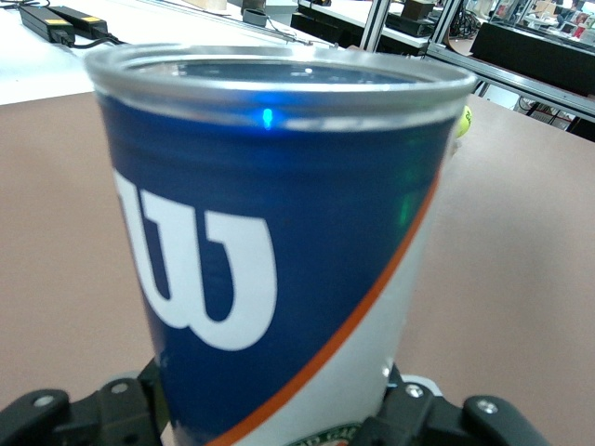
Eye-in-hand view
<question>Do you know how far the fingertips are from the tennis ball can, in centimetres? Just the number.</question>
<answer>12.1</answer>
